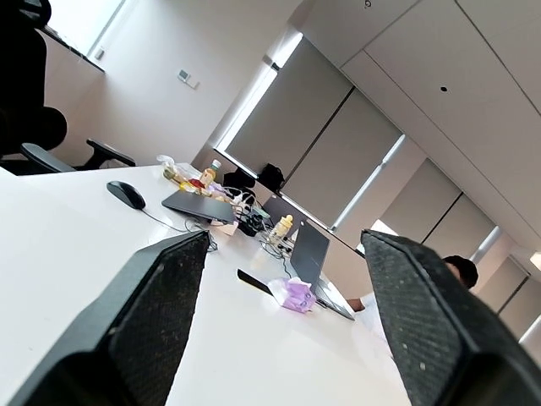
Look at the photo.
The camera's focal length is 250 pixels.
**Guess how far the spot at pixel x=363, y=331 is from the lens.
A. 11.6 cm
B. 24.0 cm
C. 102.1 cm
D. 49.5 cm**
C

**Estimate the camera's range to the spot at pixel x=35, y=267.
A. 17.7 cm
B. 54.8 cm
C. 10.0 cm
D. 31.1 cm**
D

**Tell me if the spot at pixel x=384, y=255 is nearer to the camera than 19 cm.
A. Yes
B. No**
A

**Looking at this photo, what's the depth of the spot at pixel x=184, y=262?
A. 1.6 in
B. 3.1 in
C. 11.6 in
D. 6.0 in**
B

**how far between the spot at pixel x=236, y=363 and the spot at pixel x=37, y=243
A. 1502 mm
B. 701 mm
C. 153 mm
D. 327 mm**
D

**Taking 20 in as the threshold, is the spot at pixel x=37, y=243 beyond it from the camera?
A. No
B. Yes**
A

